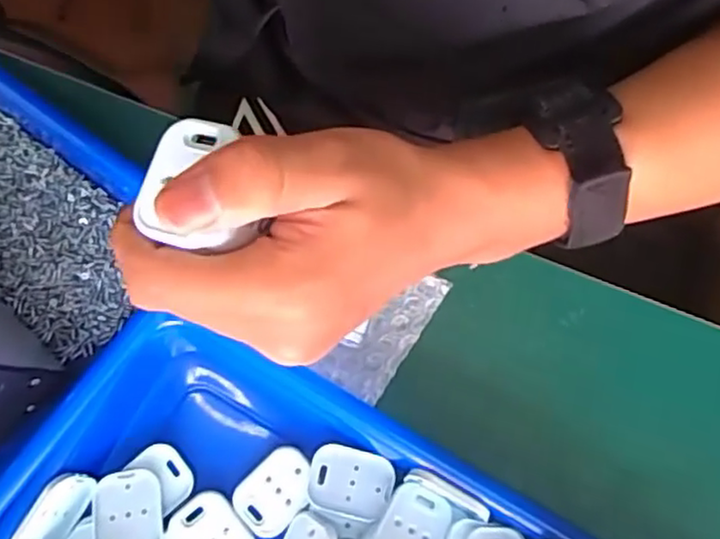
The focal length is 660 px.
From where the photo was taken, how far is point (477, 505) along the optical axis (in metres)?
0.302

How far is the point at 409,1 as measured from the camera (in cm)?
30.0

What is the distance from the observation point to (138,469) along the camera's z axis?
12.73 inches

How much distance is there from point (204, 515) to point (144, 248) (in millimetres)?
164

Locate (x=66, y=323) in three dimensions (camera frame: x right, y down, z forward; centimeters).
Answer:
(-14.6, 2.6, 33.8)

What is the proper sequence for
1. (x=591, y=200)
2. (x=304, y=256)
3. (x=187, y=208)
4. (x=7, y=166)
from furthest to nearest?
(x=7, y=166)
(x=591, y=200)
(x=304, y=256)
(x=187, y=208)

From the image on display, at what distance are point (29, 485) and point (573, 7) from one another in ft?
1.023

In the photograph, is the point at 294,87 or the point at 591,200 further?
the point at 294,87

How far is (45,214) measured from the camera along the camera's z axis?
1.134 feet

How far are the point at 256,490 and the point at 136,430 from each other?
6.5 centimetres

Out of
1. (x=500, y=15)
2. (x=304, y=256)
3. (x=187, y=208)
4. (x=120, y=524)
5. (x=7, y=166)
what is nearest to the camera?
(x=187, y=208)

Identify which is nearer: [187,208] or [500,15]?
[187,208]

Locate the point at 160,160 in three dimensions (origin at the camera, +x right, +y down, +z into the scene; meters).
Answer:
(-0.062, -0.035, 0.209)

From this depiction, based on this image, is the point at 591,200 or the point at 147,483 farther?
the point at 147,483

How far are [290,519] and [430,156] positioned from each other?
0.187 meters

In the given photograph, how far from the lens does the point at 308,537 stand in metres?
0.309

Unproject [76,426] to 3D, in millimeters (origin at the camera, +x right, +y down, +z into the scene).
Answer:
(-128, 70, 310)

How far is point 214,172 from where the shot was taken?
0.612ft

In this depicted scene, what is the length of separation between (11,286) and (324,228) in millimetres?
212

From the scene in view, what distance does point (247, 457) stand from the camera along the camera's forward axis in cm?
32.8

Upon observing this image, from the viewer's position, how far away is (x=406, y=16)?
30.5cm

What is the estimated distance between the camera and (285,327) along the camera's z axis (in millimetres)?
215

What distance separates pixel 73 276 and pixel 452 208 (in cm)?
20.5
